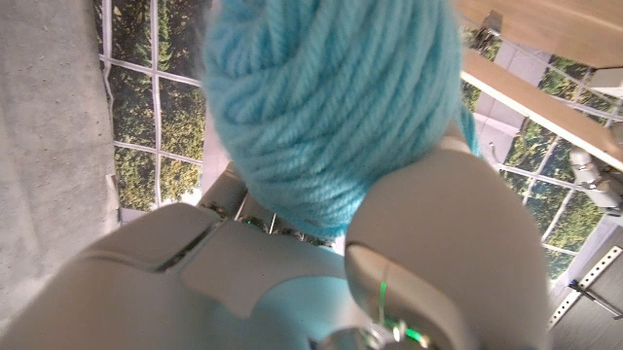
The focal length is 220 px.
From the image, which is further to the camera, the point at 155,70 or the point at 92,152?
the point at 92,152

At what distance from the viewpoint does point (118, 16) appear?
20.27 inches

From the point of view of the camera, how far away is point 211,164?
2.096 ft

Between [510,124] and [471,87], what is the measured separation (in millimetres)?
166

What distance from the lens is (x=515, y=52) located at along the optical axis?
22.19 inches

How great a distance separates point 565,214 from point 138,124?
131.9 centimetres

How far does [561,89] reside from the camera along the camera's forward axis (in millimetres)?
599

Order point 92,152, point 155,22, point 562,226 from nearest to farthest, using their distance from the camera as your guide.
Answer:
1. point 155,22
2. point 92,152
3. point 562,226

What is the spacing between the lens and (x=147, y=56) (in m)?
0.537

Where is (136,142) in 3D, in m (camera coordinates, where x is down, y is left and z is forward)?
(-0.105, 0.506, 0.612)

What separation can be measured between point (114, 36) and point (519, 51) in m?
1.022

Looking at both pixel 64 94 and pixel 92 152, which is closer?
pixel 64 94

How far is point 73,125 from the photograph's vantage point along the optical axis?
1.837ft

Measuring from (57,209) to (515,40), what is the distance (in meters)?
1.240

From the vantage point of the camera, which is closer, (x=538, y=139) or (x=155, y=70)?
(x=155, y=70)

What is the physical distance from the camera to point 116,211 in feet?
2.260

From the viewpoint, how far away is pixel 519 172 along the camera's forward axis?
26.04 inches

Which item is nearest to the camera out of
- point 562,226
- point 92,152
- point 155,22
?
point 155,22

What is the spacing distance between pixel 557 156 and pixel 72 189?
139.3cm

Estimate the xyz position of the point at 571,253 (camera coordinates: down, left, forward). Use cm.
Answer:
(22.3, -87.5, 74.0)

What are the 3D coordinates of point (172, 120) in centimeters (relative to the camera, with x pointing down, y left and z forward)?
(-15.9, 39.4, 59.6)

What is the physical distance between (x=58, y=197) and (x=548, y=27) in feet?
3.960

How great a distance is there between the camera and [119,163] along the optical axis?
63.3cm
